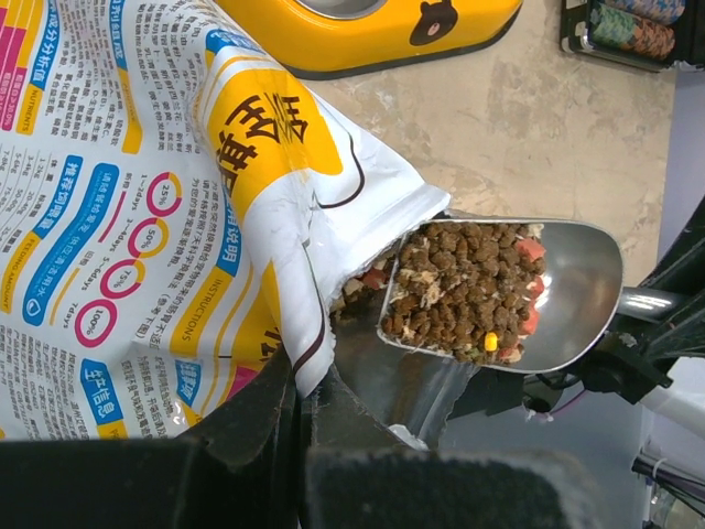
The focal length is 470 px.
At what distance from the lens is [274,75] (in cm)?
15.0

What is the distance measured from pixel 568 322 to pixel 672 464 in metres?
0.730

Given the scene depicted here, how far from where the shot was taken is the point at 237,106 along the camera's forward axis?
133 millimetres

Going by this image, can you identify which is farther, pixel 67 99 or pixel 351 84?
pixel 351 84

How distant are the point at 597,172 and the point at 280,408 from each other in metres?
0.685

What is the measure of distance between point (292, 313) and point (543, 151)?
0.563 m

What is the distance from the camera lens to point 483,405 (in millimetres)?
585

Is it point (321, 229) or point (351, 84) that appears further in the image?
point (351, 84)

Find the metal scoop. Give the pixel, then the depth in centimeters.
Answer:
[573,276], 25.3 centimeters

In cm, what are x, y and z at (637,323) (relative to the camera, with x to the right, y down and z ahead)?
(16.8, 3.5, 28.4)

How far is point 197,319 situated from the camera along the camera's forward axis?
0.159 m

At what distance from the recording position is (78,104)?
181mm

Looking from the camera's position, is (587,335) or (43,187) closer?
(43,187)

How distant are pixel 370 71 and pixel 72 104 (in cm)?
32.1

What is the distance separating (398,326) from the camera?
20.3 centimetres

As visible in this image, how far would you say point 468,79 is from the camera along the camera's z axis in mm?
516

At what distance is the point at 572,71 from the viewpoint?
0.604 metres

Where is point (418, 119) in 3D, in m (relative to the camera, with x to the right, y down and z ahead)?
(0.066, -0.148, 0.488)
